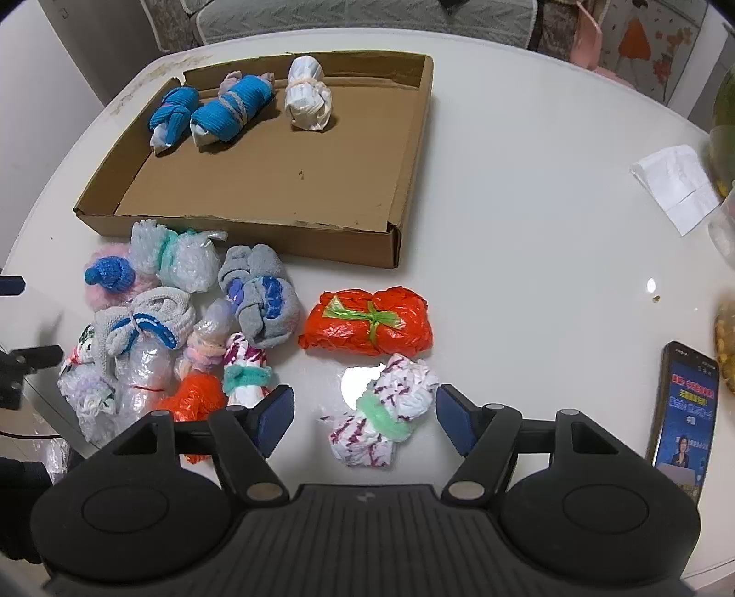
If I drew a straight line from the shallow cardboard tray at x=322, y=237 to pixel x=549, y=346, how long would it be (inches)? Tell me briefly. -> 6.0 inches
what is distance of pixel x=339, y=319 to the camera
I need it in inches. Tell me briefly. -> It's about 6.6 inches away.
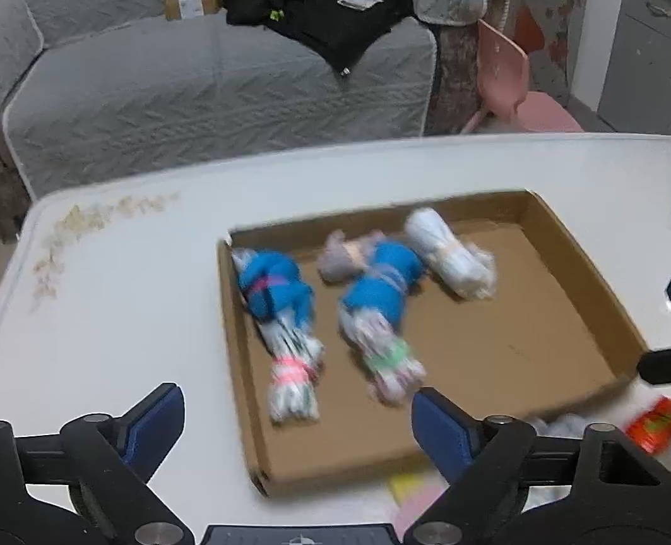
If I drew a straight line from the white table at x=101, y=314 to the grey sofa at x=177, y=67, how long would it be (inches)? Tell me briefly. -> 30.9 inches
what is distance of the white table at x=101, y=314 to the camera
I need it in inches. Tell me briefly. -> It's about 15.5 inches away.
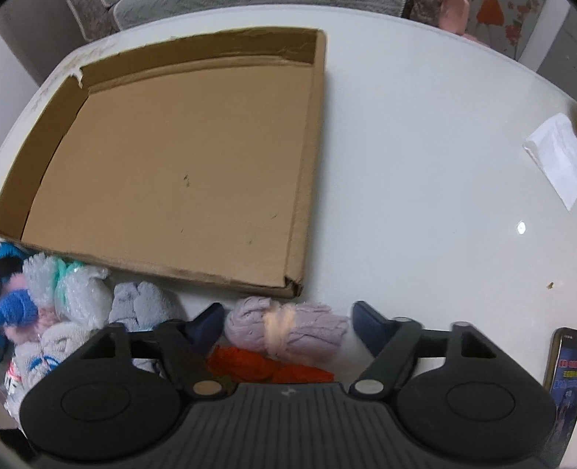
If I drew a straight line from pixel x=234, y=135 to the empty shallow cardboard box at x=172, y=170, how long would it be (inches)? Tell me briefly. -> 1.9 inches
what is distance of pixel x=257, y=210 to the camera
I need it in inches. Tell me briefly. -> It's about 5.8 inches away.
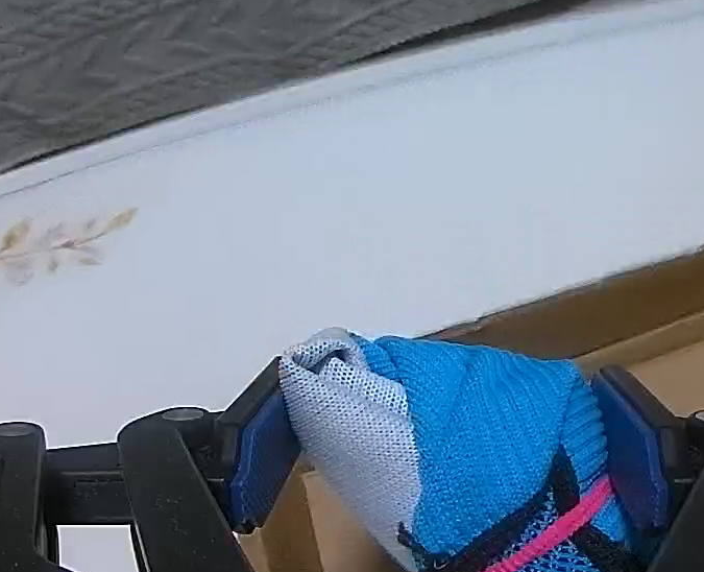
If I drew a straight line from pixel x=419, y=391 to pixel x=83, y=170, how long would it be (inches)? Tell me briefly. -> 11.7 inches
what is distance of pixel x=437, y=13 to the camera
I need it in inches. Tell me briefly. -> It's about 37.6 inches away.
